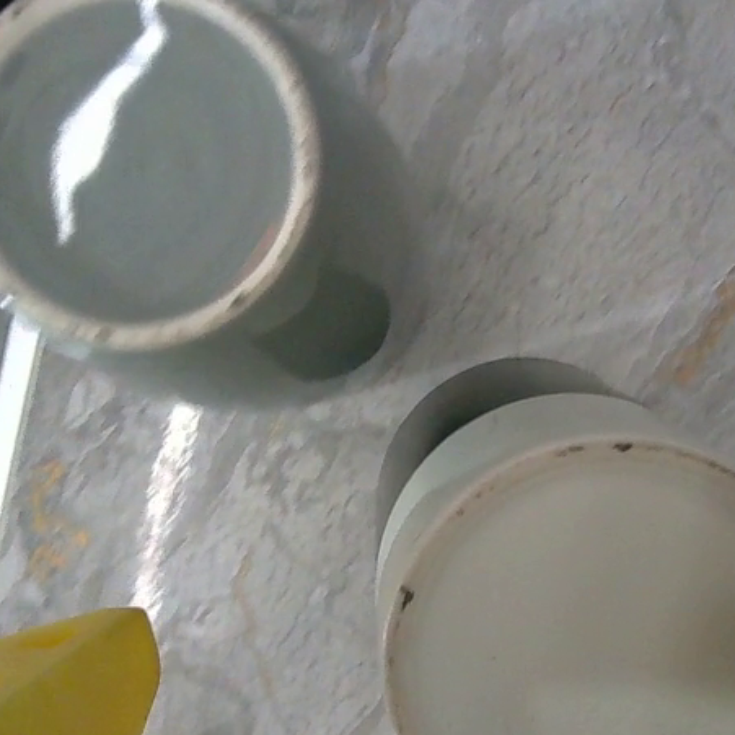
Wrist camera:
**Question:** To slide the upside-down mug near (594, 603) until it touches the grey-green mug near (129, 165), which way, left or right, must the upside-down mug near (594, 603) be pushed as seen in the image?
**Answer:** left

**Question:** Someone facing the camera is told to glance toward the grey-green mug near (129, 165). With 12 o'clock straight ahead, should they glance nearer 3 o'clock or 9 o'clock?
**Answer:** 3 o'clock

